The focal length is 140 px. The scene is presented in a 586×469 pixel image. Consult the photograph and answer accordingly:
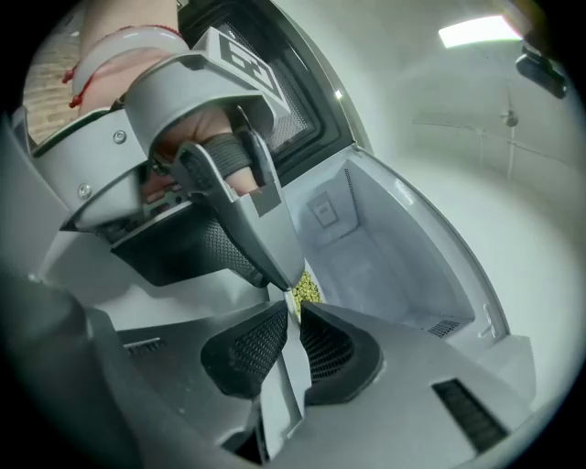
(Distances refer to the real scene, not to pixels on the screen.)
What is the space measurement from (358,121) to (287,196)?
238.6cm

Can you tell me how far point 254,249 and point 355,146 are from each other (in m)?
0.245

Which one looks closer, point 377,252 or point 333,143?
point 333,143

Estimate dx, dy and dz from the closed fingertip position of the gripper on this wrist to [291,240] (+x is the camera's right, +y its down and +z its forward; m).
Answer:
(0.005, -0.048, 0.000)

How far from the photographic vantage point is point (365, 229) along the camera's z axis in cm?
39.3

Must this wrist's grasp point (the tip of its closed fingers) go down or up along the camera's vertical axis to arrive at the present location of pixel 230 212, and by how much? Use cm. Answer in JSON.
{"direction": "up", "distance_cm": 6.7}

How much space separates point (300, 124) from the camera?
18.6cm

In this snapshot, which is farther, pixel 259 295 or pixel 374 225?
pixel 374 225

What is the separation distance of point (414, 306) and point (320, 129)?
406 millimetres

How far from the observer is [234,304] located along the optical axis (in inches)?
5.88

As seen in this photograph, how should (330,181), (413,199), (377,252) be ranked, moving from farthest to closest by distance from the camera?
(377,252)
(330,181)
(413,199)

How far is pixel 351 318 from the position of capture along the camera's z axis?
59mm

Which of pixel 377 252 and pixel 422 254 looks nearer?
pixel 422 254

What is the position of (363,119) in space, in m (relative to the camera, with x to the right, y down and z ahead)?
(1.021, -1.690, 1.570)

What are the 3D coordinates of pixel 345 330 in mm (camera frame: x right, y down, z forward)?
(22, 41, 50)

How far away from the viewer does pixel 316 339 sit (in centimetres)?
6.9

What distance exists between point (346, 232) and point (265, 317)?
1.330 feet

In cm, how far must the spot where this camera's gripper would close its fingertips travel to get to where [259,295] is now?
9.8

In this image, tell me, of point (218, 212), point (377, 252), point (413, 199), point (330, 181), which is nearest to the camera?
point (218, 212)

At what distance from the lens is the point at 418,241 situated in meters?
0.133

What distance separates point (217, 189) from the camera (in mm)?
78

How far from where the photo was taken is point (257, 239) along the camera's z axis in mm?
92

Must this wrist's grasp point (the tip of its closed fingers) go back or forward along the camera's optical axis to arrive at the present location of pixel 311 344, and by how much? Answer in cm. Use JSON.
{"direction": "back", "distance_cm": 3.4}

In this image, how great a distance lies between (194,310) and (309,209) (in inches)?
11.58

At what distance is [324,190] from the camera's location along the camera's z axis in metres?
0.281

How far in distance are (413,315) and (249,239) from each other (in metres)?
0.380

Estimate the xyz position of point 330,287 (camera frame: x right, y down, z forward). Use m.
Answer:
(0.108, 0.154, 0.381)
